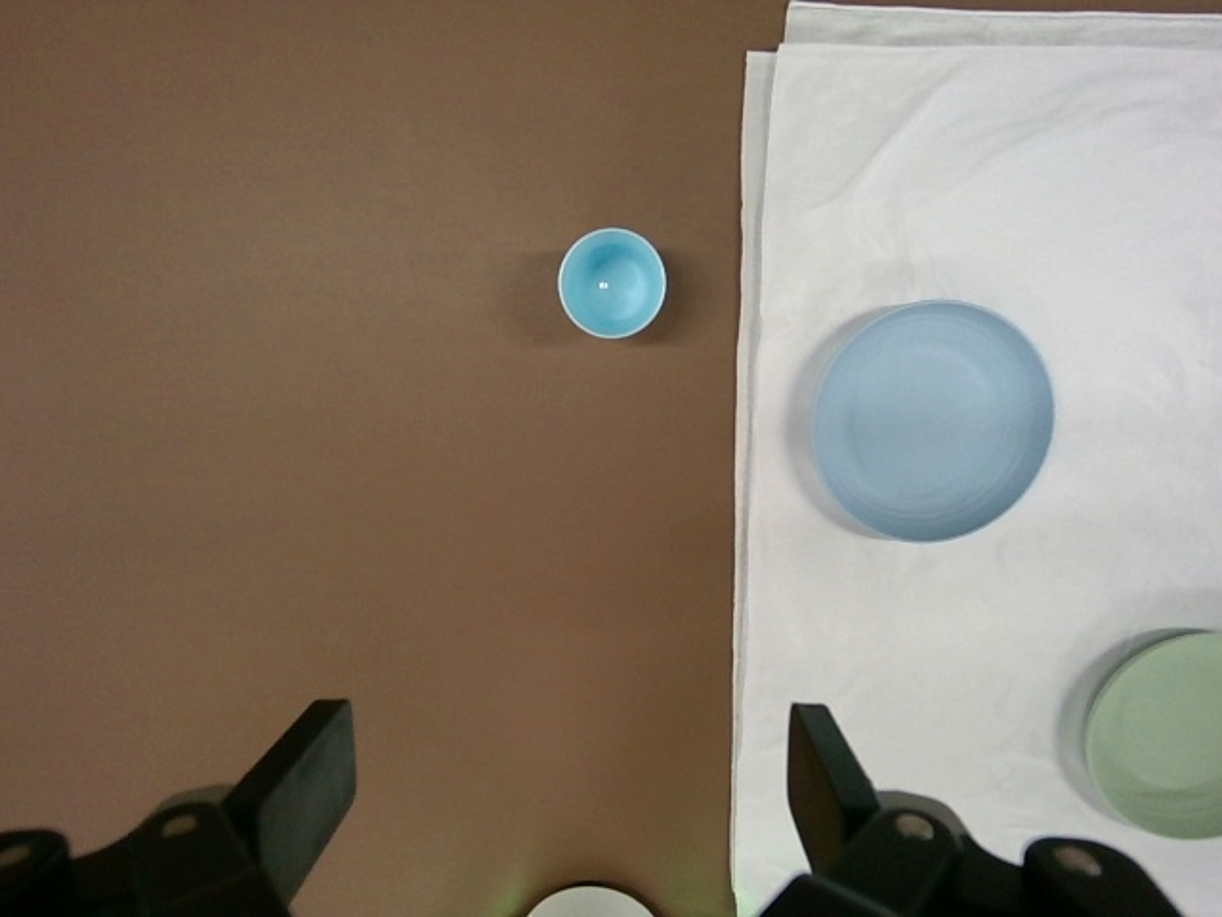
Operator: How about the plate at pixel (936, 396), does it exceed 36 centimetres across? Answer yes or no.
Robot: no
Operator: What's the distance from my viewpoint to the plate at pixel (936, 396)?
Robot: about 609 millimetres
